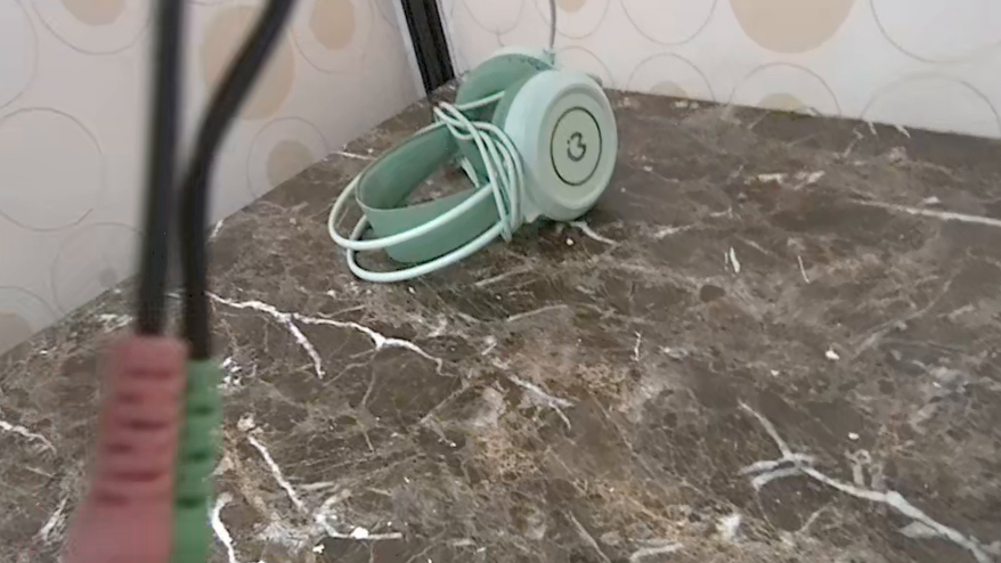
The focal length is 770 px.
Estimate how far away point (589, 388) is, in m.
0.438
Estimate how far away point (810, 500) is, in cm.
34.5
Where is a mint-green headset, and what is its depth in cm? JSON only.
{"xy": [525, 128], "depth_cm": 52.7}
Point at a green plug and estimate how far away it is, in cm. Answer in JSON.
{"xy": [190, 508], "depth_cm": 7.2}
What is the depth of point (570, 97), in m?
0.537
